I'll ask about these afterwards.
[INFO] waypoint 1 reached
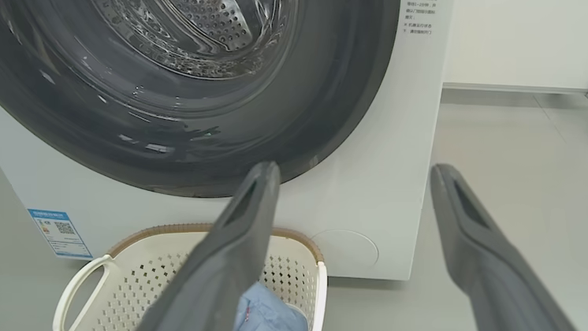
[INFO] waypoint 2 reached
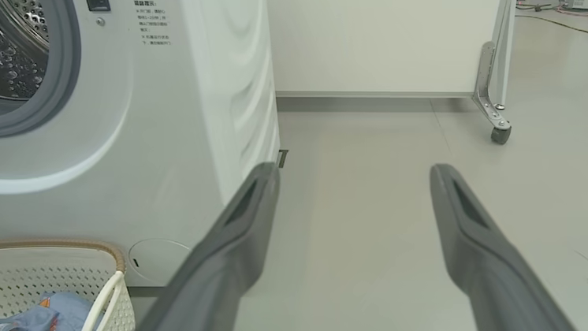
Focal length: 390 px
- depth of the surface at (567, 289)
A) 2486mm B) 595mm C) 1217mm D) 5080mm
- B) 595mm
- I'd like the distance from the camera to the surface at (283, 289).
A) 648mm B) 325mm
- A) 648mm
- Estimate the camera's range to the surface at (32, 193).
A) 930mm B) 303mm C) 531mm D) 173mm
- C) 531mm
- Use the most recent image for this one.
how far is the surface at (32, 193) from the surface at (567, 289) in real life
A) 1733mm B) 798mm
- B) 798mm
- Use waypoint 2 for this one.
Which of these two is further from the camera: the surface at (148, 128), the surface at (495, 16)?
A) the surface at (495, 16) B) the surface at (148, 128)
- A) the surface at (495, 16)
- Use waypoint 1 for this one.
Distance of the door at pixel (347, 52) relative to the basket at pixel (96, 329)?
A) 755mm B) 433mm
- B) 433mm
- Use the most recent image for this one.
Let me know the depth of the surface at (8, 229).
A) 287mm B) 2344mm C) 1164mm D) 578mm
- D) 578mm
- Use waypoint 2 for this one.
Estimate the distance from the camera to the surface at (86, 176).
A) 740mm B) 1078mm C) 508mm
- C) 508mm
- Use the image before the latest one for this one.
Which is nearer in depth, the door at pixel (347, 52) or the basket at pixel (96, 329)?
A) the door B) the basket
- A) the door
